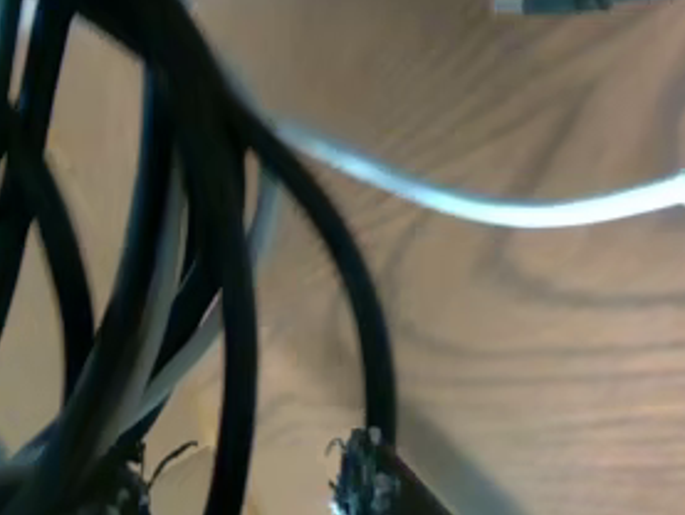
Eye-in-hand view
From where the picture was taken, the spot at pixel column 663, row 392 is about 304 mm away.
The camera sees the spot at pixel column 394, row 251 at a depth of 413 mm.
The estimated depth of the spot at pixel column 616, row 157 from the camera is 268 mm.
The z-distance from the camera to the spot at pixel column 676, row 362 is 292 mm.
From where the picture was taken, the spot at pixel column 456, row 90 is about 315 mm away.
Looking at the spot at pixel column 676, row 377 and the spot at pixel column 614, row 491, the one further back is the spot at pixel column 614, row 491.
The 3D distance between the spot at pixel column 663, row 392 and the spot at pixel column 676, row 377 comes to 11 mm.
